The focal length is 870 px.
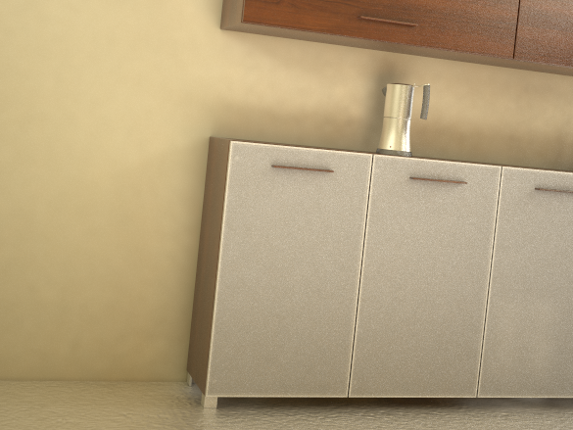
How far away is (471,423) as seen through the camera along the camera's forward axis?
350cm

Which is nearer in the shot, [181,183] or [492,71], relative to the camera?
[181,183]

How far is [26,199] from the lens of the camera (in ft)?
11.0

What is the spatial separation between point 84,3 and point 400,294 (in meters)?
1.69

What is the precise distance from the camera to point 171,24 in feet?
11.2

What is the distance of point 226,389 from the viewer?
333cm

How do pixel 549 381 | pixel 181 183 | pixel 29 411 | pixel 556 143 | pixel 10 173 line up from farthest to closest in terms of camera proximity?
pixel 556 143, pixel 549 381, pixel 181 183, pixel 10 173, pixel 29 411

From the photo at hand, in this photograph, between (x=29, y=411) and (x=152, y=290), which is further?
(x=152, y=290)

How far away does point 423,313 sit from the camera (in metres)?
3.56

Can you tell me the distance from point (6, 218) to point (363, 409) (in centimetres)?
159

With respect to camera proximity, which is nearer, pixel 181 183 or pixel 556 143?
pixel 181 183

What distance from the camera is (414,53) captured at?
3683 millimetres

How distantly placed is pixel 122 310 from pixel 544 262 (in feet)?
5.79

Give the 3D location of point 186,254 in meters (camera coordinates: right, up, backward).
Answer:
(-0.41, -0.16, -3.57)

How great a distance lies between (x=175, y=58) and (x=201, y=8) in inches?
9.0

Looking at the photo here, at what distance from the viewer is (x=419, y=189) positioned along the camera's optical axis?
348cm

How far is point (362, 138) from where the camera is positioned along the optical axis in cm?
375

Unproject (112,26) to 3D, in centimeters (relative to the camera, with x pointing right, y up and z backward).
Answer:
(-68, 74, -335)

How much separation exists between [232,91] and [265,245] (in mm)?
678

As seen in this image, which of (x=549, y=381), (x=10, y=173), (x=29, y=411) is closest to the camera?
(x=29, y=411)

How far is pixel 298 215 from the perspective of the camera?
10.9 feet

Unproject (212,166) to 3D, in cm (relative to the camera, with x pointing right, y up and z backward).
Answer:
(-30, 20, -346)

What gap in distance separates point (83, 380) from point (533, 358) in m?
1.87
